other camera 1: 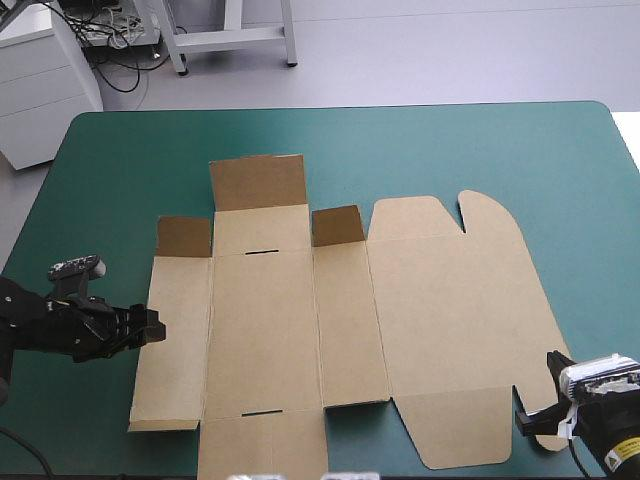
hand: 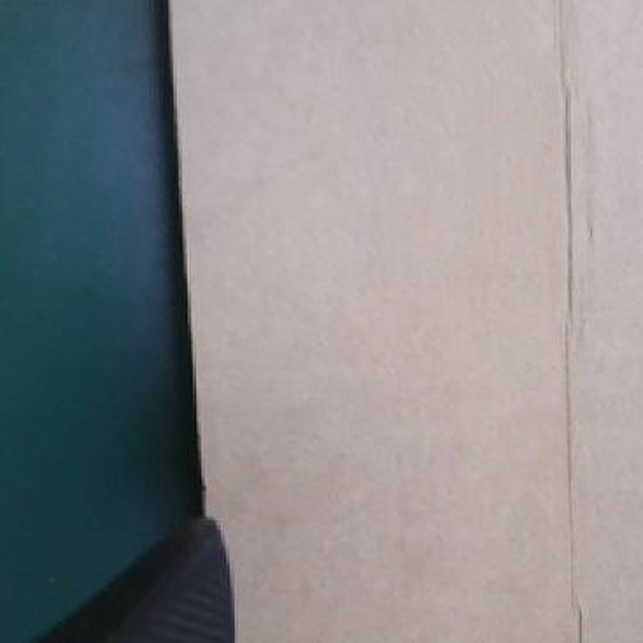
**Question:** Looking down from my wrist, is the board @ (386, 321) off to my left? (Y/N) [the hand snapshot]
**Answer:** Y

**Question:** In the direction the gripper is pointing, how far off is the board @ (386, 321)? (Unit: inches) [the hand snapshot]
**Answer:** about 4.2 inches

